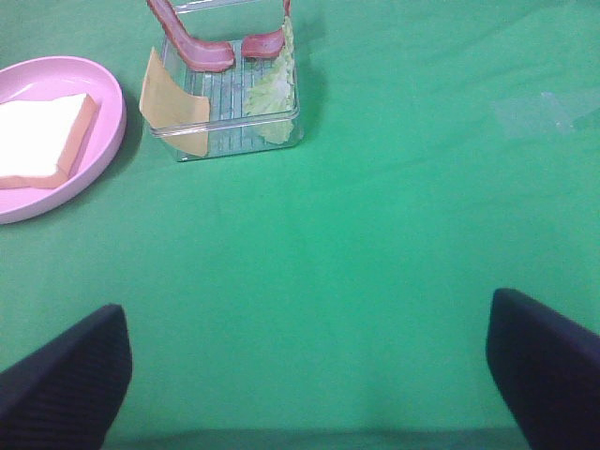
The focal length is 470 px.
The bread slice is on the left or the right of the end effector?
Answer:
left
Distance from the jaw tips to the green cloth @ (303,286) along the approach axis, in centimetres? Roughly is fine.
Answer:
21 cm
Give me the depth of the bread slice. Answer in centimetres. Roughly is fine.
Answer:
45 cm
